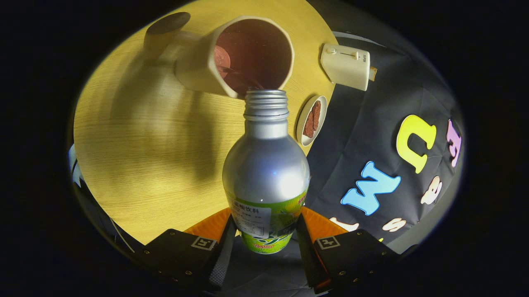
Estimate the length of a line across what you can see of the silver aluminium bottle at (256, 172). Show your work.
Physical size ≈ 5.9 cm
Opposite edges: (222, 182), (306, 159)
Apparent size = √((306 − 222)² + (182 − 159)²) = 87 px
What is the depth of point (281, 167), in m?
0.077
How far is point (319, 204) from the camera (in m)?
0.733
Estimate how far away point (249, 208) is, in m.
0.083
